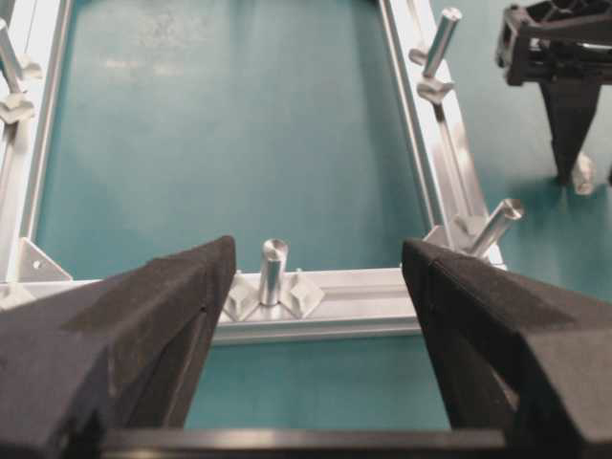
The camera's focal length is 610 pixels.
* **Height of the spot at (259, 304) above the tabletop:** 1 inch
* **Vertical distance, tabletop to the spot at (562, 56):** 4 inches
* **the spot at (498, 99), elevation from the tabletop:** 0 inches
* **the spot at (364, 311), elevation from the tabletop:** 1 inch
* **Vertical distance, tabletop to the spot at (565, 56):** 4 inches
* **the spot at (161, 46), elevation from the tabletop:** 0 inches
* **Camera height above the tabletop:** 13 inches
